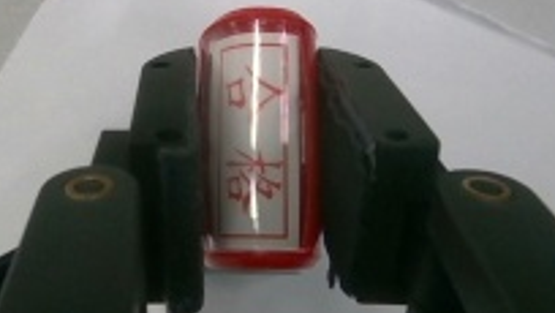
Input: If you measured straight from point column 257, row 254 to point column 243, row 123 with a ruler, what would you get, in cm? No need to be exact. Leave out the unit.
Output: 2
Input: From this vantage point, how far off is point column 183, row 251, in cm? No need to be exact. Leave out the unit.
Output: 9
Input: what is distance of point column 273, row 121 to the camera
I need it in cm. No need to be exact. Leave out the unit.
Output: 11
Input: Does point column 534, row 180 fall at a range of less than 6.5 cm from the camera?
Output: No
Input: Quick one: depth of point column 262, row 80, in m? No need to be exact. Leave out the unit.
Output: 0.11
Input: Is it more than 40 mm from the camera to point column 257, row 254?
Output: Yes
